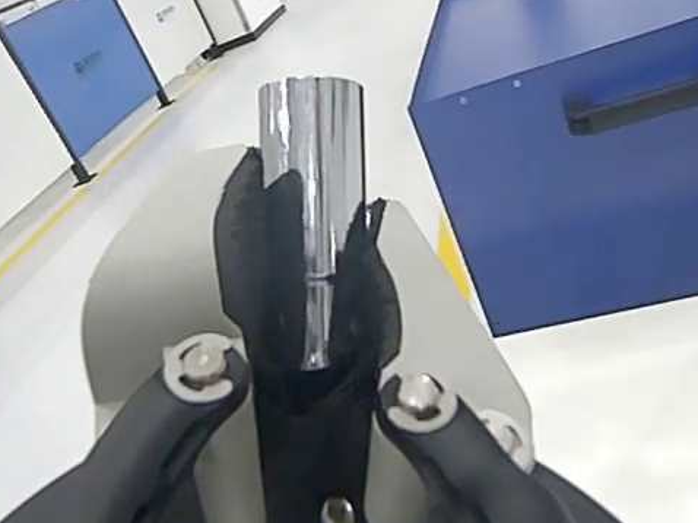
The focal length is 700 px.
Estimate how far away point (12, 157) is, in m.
4.021
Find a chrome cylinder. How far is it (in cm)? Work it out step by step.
Pixel: (310, 119)
Opposite edges: (310, 78), (316, 369)
Size in pixels = √((316 - 310)² + (369 - 78)²) = 291 px
Physical size ≈ 5.1 cm
Depth = focal length · physical size / size in pixels = 700 · 5.1 / 291 = 12.3 cm
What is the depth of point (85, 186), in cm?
434.6
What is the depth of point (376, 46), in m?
4.399
